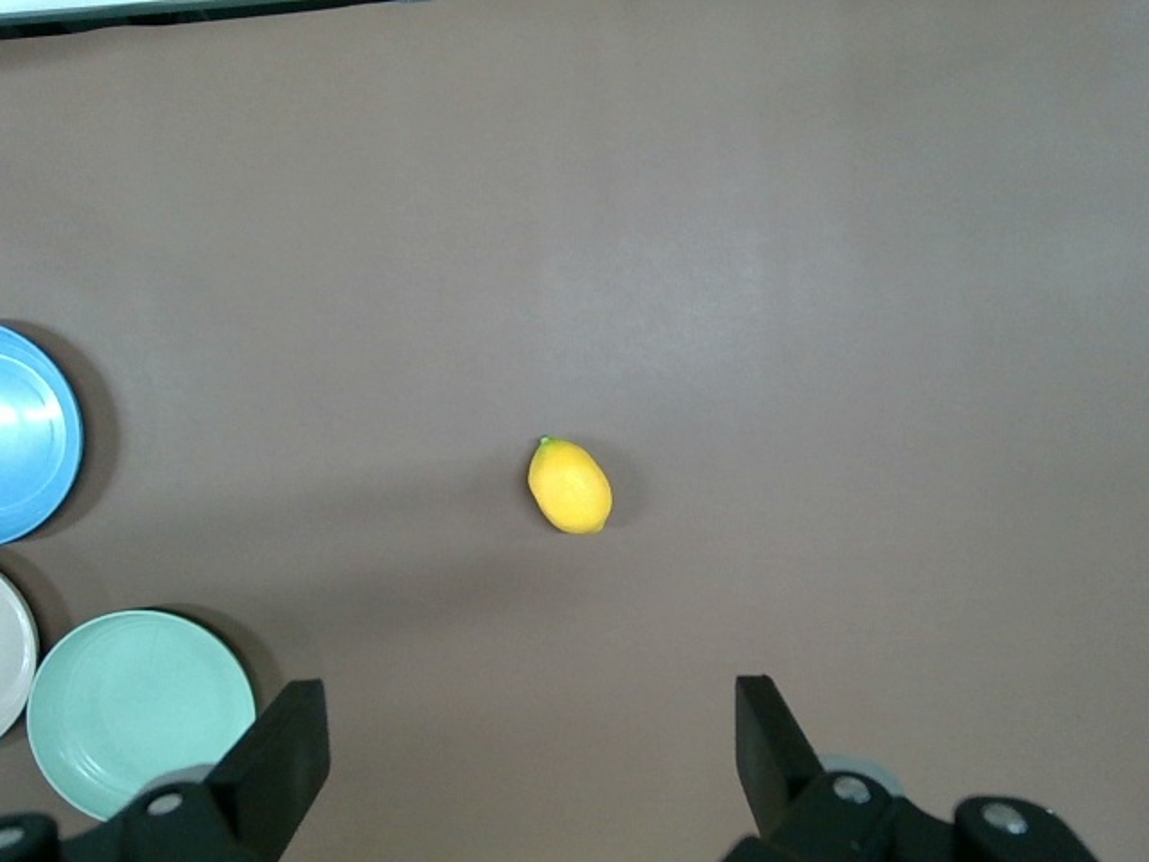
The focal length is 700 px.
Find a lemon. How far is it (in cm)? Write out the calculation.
Position in the image: (570, 487)
Edge pixels: (533, 451), (605, 524)
Size in the image = √((605 − 533)² + (524 − 451)²) = 103 px
Real size ≈ 8.7 cm
Distance from the camera = focal length × real size ÷ size in the image = 700 × 8.7 ÷ 103 = 59.1 cm
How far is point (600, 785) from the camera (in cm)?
64.9
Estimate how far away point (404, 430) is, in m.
0.62
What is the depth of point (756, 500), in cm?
62.6
